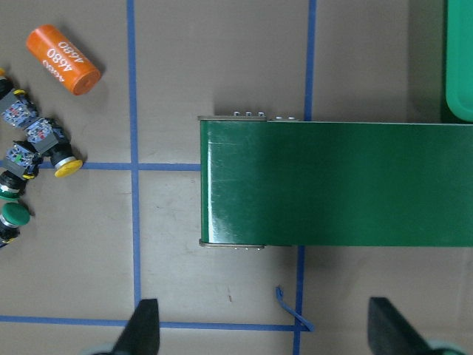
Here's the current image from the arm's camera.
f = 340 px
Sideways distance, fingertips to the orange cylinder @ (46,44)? Left: 24.7 centimeters
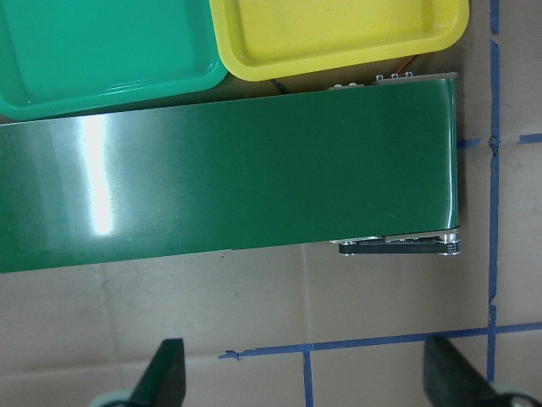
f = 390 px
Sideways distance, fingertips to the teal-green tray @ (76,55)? Left: 22.9 centimeters
